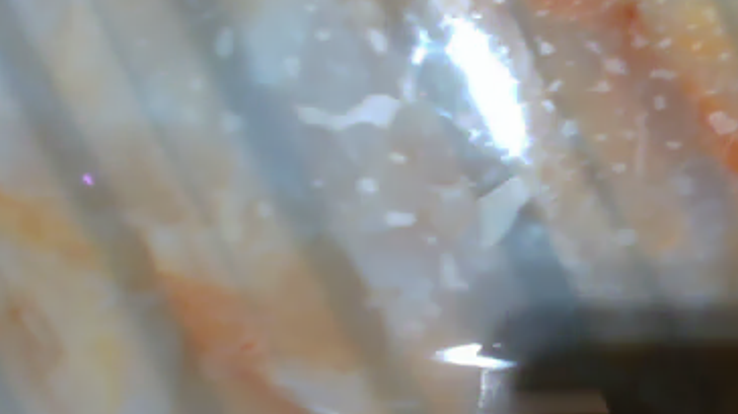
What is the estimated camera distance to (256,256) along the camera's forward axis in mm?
229

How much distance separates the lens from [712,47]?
0.215 meters

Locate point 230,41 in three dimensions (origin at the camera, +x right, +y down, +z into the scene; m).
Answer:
(-0.033, -0.040, 0.230)

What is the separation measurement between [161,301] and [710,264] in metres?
0.135

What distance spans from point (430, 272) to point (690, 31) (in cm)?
8.6

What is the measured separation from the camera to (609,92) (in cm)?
21.8

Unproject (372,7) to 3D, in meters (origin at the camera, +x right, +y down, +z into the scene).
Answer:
(0.001, -0.048, 0.226)

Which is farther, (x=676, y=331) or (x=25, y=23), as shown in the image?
(x=25, y=23)

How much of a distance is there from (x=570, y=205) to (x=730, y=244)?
1.58 inches

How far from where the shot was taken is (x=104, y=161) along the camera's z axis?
9.23 inches

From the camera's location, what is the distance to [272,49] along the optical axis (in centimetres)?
22.9

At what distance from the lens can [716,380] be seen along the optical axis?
0.214 metres

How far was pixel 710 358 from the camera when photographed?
21.4 centimetres

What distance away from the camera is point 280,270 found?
229 mm

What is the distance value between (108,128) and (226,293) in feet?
0.159

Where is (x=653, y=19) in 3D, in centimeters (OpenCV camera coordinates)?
(6.8, -4.5, 21.7)

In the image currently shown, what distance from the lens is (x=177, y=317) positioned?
23.2 centimetres

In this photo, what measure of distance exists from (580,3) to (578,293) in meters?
0.070

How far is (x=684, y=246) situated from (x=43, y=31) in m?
0.163
